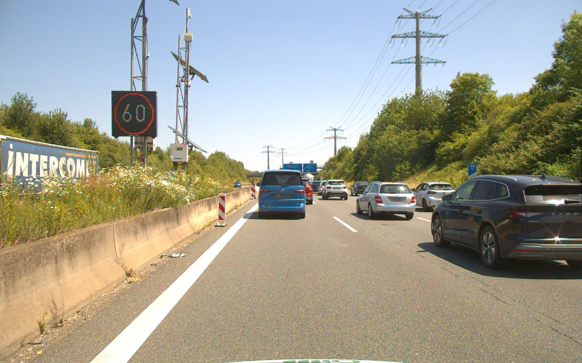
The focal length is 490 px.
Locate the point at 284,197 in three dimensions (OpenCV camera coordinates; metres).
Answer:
(-0.42, 0.68, 18.86)

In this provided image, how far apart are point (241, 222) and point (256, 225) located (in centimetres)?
116

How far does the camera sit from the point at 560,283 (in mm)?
7314

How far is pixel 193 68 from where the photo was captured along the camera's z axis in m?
18.2

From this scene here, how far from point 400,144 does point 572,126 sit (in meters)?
40.1

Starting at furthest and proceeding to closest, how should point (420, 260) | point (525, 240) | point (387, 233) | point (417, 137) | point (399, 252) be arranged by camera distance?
1. point (417, 137)
2. point (387, 233)
3. point (399, 252)
4. point (420, 260)
5. point (525, 240)

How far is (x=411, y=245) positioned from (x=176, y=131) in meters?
9.91

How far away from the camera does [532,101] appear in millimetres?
40256

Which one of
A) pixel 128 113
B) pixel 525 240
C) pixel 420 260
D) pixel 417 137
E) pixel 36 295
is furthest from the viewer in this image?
pixel 417 137

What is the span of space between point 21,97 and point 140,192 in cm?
5375

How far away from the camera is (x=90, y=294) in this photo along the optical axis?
234 inches

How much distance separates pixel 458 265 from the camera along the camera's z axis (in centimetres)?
879

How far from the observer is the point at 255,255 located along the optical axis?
993 cm

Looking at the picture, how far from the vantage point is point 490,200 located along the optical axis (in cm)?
905

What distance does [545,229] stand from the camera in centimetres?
774

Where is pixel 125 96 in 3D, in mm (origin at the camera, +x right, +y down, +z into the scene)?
(-4332, -1981, 12429)

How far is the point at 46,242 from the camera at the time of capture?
5.32 meters

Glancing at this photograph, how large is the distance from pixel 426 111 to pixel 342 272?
7010 cm

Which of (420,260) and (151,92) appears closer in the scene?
(420,260)

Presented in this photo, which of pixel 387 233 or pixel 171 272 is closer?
pixel 171 272

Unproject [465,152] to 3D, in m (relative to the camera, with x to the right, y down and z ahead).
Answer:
(17.46, -2.55, 50.25)

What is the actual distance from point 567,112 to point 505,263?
27.4m

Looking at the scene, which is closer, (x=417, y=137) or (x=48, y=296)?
(x=48, y=296)
